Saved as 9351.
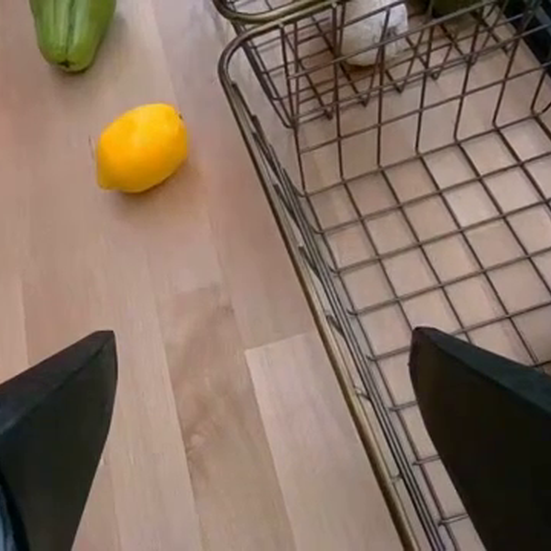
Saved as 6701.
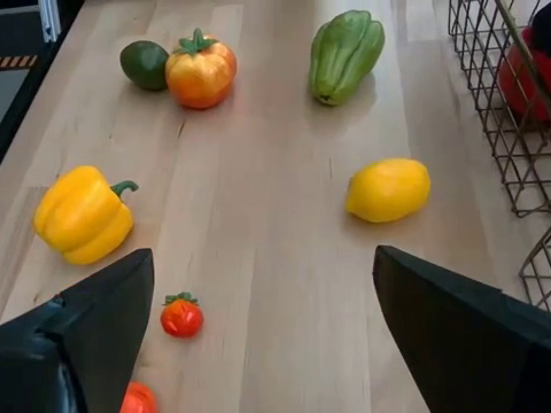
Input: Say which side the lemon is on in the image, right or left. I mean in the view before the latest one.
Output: Left
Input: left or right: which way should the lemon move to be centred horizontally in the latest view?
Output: Left
